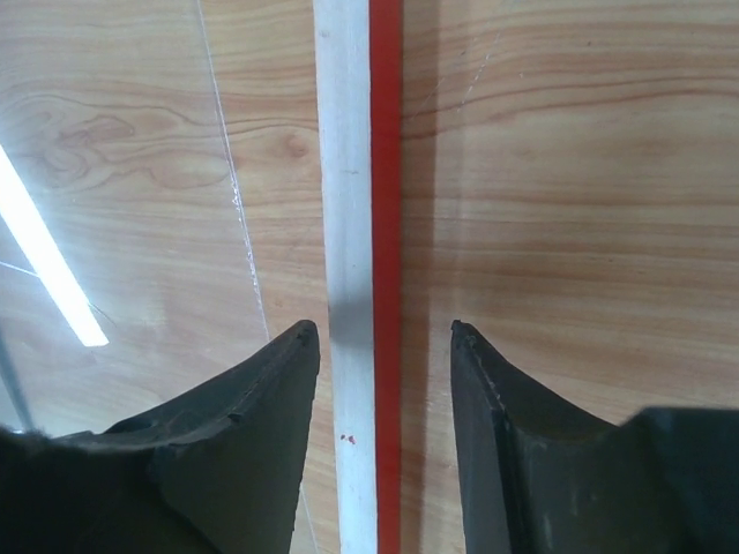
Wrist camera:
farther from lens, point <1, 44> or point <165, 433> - point <1, 44>
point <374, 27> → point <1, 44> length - 20 cm
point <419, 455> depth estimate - 18 cm
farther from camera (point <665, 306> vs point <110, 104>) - point <110, 104>
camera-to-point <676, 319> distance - 13 cm
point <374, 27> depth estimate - 13 cm
